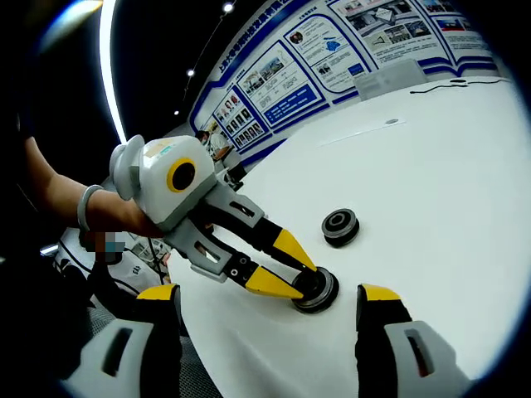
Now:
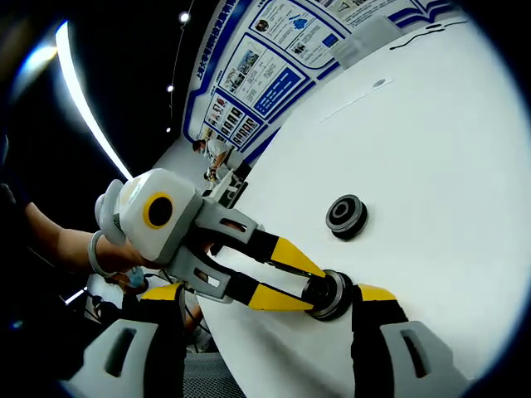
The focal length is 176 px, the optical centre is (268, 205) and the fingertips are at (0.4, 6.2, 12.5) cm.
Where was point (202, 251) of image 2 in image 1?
[204, 228]
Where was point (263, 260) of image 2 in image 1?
[260, 248]
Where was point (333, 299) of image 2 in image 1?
[320, 293]
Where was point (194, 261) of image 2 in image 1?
[196, 235]
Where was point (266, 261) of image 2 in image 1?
[263, 249]
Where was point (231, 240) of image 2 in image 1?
[236, 223]
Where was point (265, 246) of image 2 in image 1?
[268, 234]
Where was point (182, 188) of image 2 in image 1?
[206, 162]
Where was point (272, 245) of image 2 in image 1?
[275, 234]
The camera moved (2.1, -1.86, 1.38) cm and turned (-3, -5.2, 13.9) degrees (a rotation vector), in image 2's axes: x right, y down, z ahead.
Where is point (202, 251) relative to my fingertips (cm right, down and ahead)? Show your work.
Match in image 1: (204, 228)
Lens distortion: small
Without the rotation = (204, 228) rotated by (3, 5.2, -13.9) degrees = (228, 231)
Disparity in x = 228 - 202 = 26 px
Pixels from centre = 228 - 268 = -40 px
Depth = (focal length * move right - pixels from centre * move ahead) / disparity = (176 * 2.1 - (-40) * 1.38) / 26 = (369.6 - (-55.2)) / 26 = 424.8 / 26 = 16.3 cm
Right of the camera ~ -6.6 cm
Down from the camera ~ 4.6 cm
Offset = (right, down, depth) - fingertips = (-6.6, 4.6, 16.3) - (0.4, 6.2, 12.5) = (-7.0, -1.6, 3.8) cm
Would closing now pinch that exact spot? no
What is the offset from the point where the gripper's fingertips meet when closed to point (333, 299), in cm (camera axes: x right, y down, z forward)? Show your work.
Match in image 1: (320, 293)
Lens distortion: too large to triangulate
Depth ~ 10.9 cm
Right of the camera ~ 4.7 cm
Down from the camera ~ 6.9 cm
Offset = (right, down, depth) - fingertips = (4.7, 6.9, 10.9) - (0.4, 6.2, 12.5) = (4.3, 0.7, -1.6) cm
Would closing now pinch that exact spot? maybe
